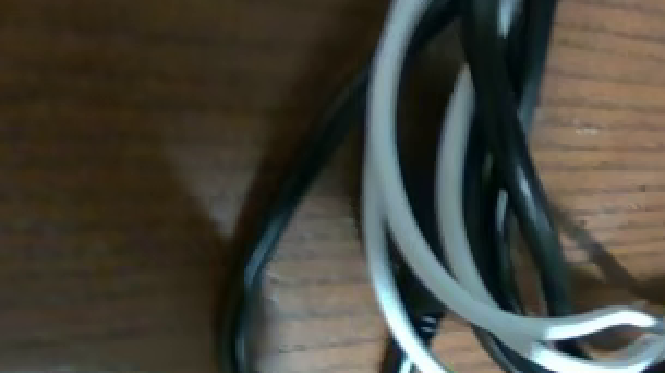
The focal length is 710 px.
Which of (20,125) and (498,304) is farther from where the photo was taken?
(498,304)

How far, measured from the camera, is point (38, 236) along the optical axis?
3.53 inches

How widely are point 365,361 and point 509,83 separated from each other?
0.052 metres

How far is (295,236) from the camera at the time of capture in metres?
0.103

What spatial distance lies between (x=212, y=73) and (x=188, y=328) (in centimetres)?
3.6

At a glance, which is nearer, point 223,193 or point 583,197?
point 223,193

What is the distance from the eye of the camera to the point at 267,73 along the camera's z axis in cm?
9.4

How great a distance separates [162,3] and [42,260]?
3.4 centimetres

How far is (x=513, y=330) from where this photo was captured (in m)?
0.102

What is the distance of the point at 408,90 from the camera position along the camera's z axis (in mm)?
101

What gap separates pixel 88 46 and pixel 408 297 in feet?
0.187

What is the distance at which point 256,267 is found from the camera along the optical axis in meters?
0.099

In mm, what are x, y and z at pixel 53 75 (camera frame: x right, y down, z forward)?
(-31, -12, 85)

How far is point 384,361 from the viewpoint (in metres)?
0.117

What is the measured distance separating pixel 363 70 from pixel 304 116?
0.010 m

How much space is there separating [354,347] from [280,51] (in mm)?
48

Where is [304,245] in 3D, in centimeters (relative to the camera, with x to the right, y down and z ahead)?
(-0.4, 0.9, 10.4)

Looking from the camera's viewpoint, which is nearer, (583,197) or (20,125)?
(20,125)

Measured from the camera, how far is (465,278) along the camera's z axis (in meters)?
0.102

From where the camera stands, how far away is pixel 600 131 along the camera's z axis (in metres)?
0.119

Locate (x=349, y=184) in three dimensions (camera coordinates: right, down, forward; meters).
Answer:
(0.003, 0.000, 0.104)
